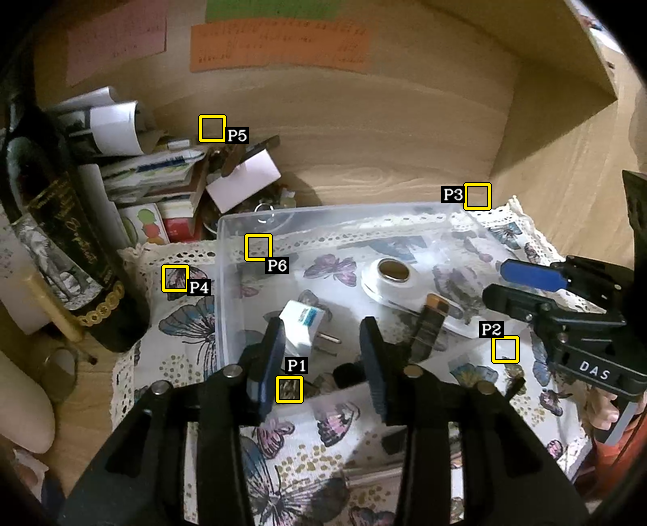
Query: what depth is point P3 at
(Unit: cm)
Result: 44 centimetres
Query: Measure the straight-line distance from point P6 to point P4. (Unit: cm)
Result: 9 centimetres
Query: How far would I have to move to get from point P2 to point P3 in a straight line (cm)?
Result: 36 centimetres
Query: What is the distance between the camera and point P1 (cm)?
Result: 17 centimetres
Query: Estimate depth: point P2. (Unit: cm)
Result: 20 centimetres
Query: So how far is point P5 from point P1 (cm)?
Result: 28 centimetres
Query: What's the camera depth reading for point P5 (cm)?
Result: 24 centimetres
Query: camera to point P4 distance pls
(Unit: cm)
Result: 21 centimetres
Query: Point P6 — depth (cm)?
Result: 24 centimetres
